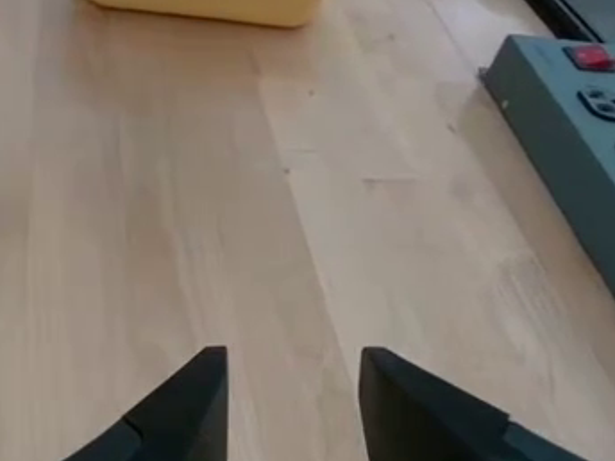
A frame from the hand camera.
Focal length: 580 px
Which of the two, the point at 18,288 or the point at 576,109, is further from the camera?
a. the point at 18,288 b. the point at 576,109
Answer:
b.
What's the range from the camera to the point at 369,254?
a. 20 centimeters b. 13 centimeters c. 32 centimeters
Answer:
c.
What's the camera depth reading for the point at 219,168?
a. 16 centimeters b. 33 centimeters
Answer:
b.
Of the two, the point at 49,408 and the point at 311,77, which is closest to the camera?
a. the point at 49,408 b. the point at 311,77
Answer:
a.
